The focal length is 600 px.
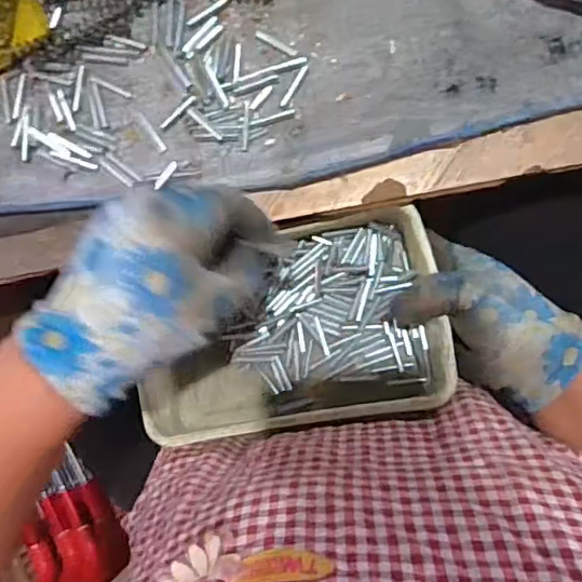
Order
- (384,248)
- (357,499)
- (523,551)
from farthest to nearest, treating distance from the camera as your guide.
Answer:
(384,248), (357,499), (523,551)

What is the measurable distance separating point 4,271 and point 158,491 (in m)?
0.169

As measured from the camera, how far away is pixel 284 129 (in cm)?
37.4

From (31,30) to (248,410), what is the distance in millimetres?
281

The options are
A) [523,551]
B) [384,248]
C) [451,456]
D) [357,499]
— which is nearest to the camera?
[523,551]

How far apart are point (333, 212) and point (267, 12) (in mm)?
128

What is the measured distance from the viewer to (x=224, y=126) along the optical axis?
37.3 centimetres

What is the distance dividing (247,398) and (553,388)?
20.3 cm

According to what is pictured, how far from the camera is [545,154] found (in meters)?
0.362

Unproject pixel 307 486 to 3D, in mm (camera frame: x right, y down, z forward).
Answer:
(8, 98, 294)

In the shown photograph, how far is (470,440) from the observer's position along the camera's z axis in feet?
1.087

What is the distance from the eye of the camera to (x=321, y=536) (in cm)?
26.1

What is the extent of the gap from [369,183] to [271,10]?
0.121m

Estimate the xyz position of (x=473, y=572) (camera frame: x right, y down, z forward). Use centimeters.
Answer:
(7.4, 11.5, 23.8)

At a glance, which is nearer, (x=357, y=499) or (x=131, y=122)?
(x=357, y=499)

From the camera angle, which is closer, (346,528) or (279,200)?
(346,528)

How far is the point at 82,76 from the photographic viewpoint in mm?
381

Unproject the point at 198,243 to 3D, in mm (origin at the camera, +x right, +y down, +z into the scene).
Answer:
(-42, -21, 277)

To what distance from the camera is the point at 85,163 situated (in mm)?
379

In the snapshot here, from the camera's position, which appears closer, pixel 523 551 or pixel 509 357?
pixel 523 551

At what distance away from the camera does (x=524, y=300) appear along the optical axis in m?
0.356

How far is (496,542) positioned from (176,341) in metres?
0.166

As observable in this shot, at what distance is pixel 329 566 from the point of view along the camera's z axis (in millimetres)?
240
